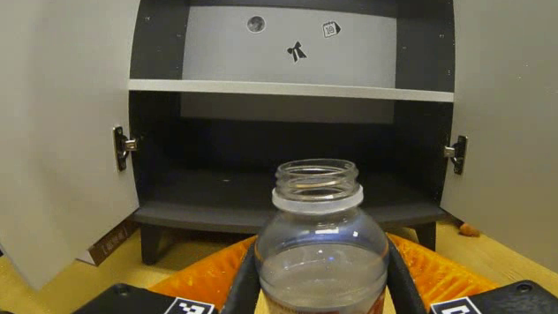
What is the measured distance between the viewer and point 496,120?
0.25 meters

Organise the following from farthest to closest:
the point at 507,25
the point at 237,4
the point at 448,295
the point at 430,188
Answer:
the point at 237,4, the point at 430,188, the point at 507,25, the point at 448,295

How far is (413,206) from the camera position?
0.38m

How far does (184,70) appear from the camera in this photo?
0.55 metres

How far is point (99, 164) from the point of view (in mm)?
280

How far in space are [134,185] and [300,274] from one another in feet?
1.10

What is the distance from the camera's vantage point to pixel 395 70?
542mm

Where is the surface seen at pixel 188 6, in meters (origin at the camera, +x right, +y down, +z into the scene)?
(-0.208, -0.348, 0.500)

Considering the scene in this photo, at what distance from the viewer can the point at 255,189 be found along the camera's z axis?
478 millimetres

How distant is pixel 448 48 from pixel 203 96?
462 millimetres

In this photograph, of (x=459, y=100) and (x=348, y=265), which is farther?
(x=459, y=100)

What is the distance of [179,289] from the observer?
0.11 meters

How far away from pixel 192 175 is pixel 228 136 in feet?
0.39

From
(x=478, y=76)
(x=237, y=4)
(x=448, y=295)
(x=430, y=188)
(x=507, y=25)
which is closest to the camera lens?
(x=448, y=295)

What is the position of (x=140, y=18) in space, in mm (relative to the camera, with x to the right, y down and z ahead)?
(-207, -207, 321)

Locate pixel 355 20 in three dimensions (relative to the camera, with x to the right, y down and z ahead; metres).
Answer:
(0.158, -0.329, 0.521)

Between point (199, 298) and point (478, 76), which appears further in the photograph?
point (478, 76)

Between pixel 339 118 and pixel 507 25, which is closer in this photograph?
pixel 507 25

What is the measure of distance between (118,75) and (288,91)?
0.711ft

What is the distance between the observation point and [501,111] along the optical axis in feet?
0.78

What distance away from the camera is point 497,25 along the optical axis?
22.0cm

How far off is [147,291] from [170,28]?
49.9 cm

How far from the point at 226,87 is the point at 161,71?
0.22 m
